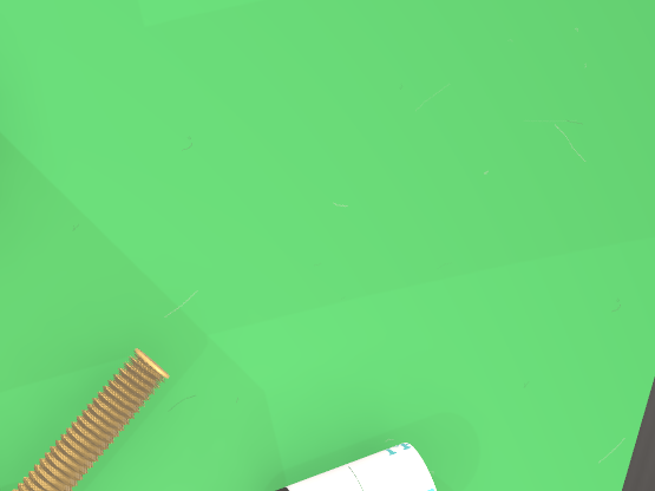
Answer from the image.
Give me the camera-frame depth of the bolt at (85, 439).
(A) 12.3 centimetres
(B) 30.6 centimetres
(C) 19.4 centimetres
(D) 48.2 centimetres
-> B
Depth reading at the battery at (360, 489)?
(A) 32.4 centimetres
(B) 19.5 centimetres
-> A
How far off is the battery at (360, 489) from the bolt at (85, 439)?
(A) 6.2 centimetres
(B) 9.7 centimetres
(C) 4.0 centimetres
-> B
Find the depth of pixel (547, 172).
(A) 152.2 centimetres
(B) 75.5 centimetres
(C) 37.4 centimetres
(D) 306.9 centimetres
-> C
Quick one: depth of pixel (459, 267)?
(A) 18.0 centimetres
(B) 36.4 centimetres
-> B
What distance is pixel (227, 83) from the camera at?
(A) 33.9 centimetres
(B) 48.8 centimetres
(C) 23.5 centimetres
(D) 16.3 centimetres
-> A
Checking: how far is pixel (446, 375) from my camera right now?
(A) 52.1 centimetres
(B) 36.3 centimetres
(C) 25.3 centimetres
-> B
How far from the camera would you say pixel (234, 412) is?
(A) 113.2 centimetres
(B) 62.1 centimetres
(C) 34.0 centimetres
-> C
